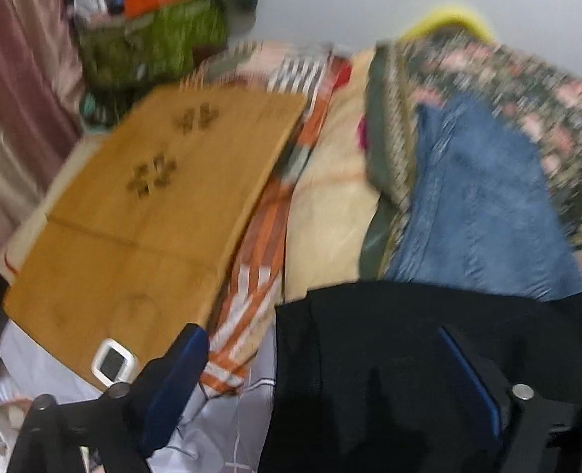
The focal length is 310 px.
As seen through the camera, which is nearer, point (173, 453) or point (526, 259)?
point (173, 453)

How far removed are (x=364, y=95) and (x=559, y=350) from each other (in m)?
0.41

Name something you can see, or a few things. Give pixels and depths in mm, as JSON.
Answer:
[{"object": "green basket", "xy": [155, 44], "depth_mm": 874}, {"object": "flat wooden board", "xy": [145, 203], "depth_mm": 350}, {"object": "black pants", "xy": [418, 397], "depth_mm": 153}]

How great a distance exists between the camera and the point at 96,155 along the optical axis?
0.42m

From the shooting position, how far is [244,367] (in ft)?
0.94

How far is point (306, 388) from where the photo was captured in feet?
0.56

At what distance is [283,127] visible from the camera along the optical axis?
422 millimetres

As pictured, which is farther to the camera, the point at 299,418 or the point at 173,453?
the point at 173,453

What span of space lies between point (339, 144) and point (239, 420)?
13.51 inches

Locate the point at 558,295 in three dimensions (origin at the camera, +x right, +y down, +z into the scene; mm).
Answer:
(269, 59, 216)

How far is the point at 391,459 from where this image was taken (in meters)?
0.13

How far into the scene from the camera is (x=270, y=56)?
0.64m

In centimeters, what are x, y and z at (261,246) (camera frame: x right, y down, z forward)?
(-3.3, 1.1, 34.5)

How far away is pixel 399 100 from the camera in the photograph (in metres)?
0.38

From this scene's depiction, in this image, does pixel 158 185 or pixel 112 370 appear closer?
pixel 112 370

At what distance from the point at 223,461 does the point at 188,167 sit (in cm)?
34.2

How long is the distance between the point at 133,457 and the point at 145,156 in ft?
1.42

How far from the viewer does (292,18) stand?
42.66 inches
